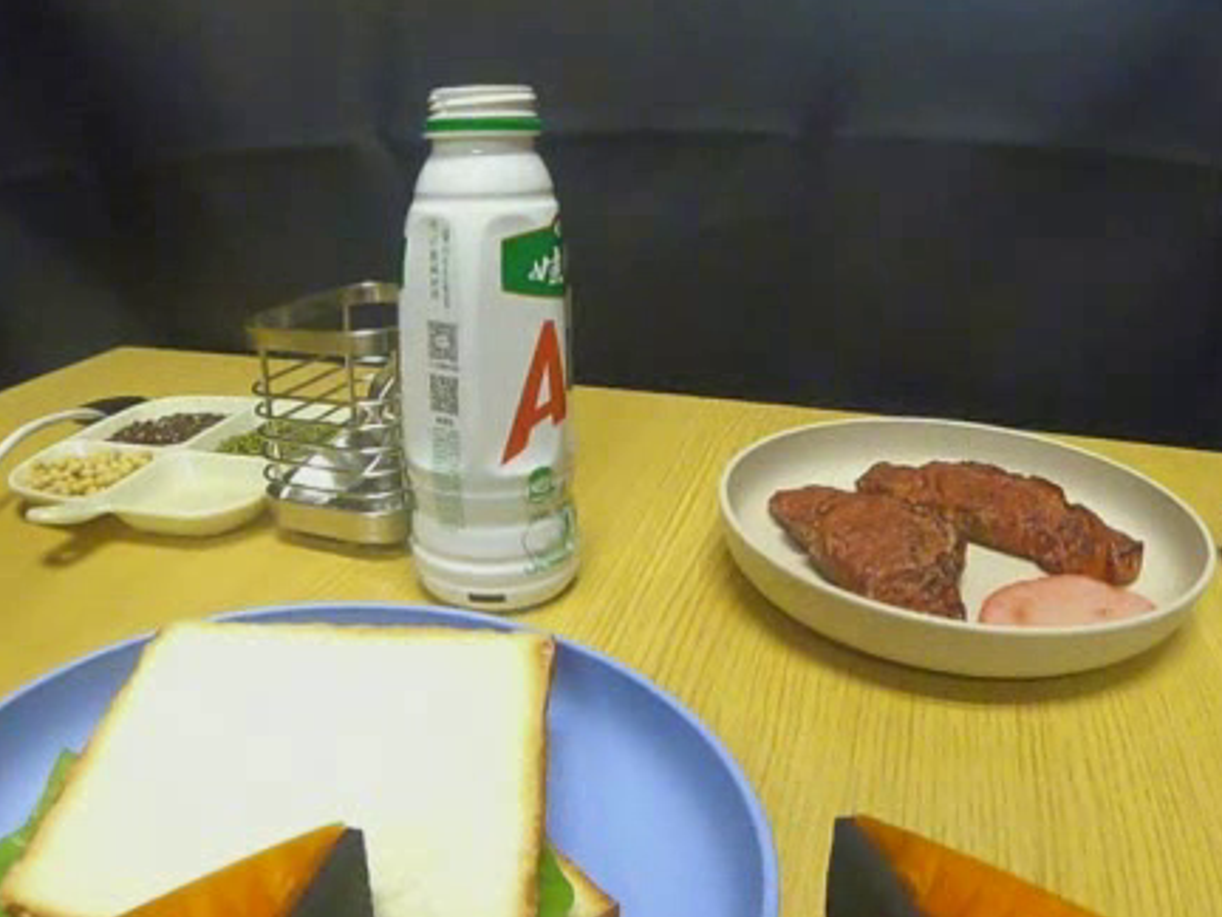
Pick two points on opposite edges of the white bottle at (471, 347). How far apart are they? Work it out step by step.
Actual size ≈ 5.6 cm
Endpoints: (399, 351), (565, 344)
Apparent size = sqrt((565 - 399)^2 + (351 - 344)^2) = 166 px
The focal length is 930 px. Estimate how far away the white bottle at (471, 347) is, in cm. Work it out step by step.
Depth = focal length * actual size / apparent size = 930 * 5.6 / 166 = 31.4 cm
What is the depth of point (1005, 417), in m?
0.61
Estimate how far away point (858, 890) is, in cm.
12.9
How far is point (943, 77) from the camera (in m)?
0.53
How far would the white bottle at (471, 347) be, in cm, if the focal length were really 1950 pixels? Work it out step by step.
Depth = focal length * actual size / apparent size = 1950 * 5.6 / 166 = 65.8 cm
